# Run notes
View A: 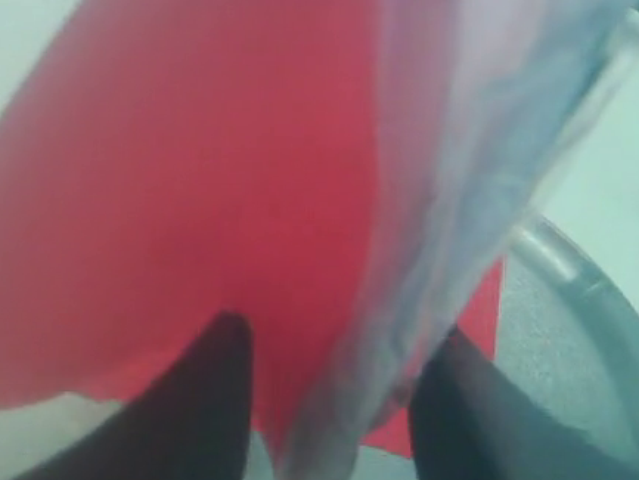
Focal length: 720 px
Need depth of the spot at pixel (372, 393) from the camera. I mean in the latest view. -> I'd estimate 0.099 m.
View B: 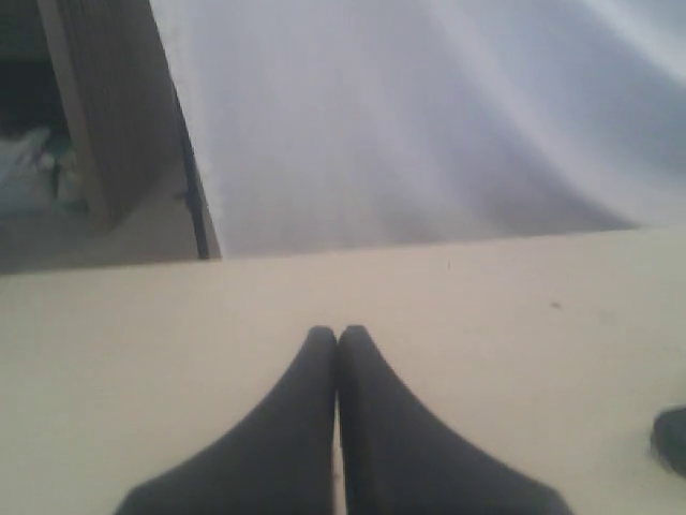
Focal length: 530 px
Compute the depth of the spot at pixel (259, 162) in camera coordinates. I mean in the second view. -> That's 1.003 m.
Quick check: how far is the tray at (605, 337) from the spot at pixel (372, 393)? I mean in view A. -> My estimate is 0.305 m.
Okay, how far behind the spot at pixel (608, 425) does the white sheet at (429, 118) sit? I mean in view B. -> About 0.641 m.
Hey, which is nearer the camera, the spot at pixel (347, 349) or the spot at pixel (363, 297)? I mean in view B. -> The spot at pixel (347, 349) is closest.
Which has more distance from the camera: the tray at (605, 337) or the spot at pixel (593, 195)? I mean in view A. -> It would be the spot at pixel (593, 195).
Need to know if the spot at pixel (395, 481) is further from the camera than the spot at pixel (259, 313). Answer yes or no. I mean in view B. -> no
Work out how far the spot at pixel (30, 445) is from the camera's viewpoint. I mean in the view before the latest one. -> Approximately 0.270 m.
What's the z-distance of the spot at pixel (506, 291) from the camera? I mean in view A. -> Close to 0.374 m.
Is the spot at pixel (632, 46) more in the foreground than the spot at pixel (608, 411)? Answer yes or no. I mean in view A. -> no
